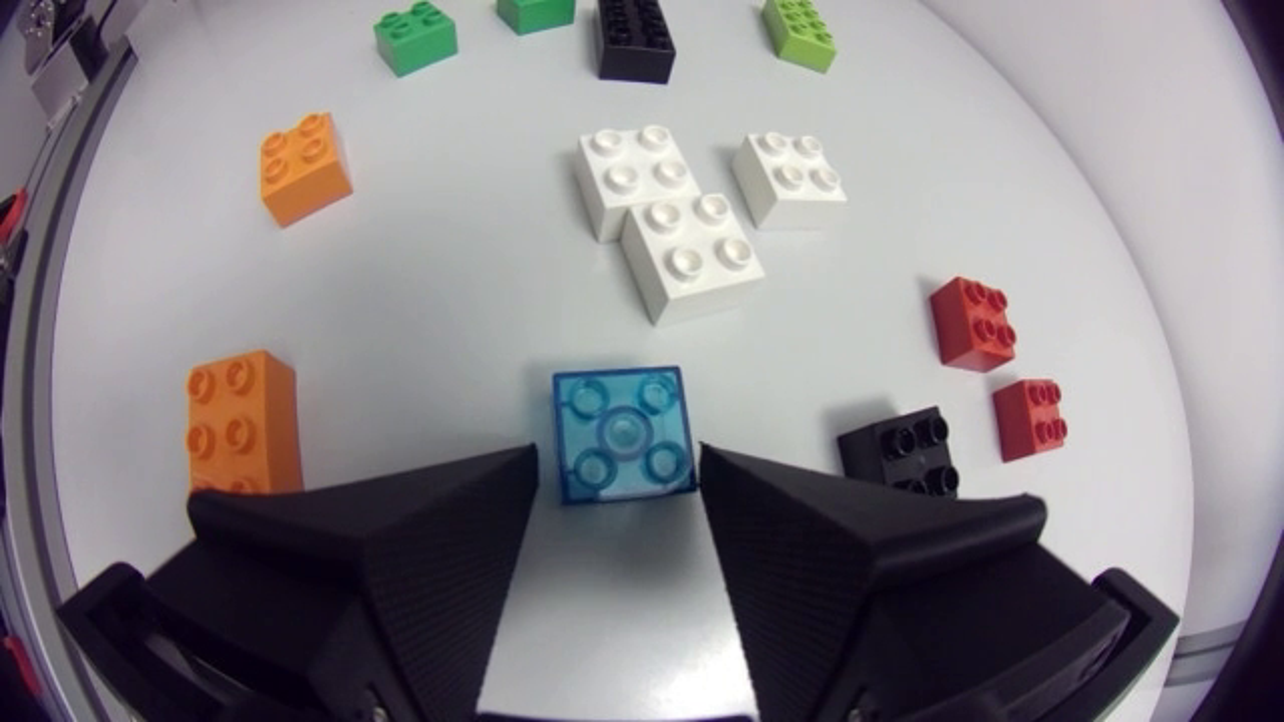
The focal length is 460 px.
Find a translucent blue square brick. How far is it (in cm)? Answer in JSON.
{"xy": [626, 458], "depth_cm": 10.0}
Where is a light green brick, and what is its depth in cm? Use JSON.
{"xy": [795, 27], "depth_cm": 19.5}
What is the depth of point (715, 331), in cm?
13.8
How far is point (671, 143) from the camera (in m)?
0.141
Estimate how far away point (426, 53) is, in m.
0.163
